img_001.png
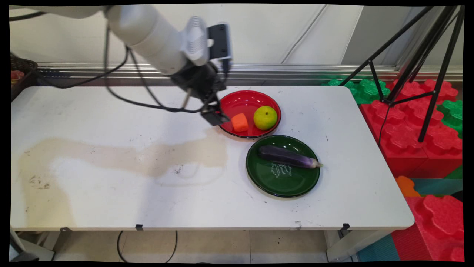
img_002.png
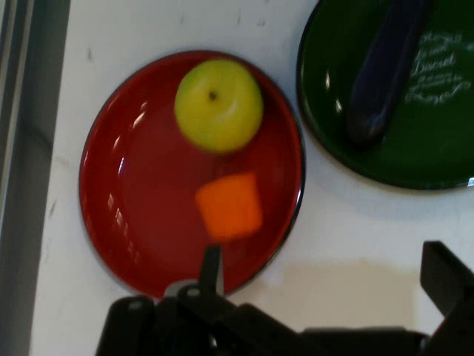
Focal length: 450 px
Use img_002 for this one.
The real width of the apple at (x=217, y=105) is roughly 8.5 cm.
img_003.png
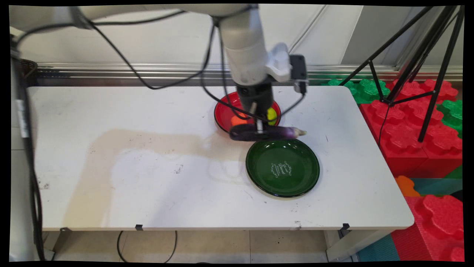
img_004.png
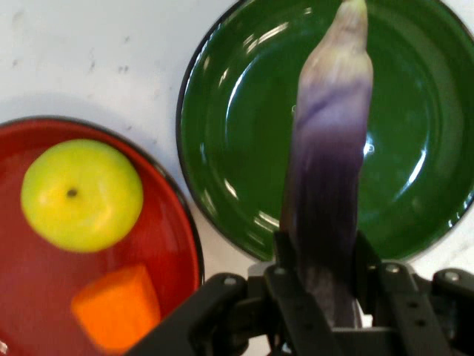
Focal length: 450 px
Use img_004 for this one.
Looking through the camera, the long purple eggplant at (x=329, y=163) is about 16.2 cm away.
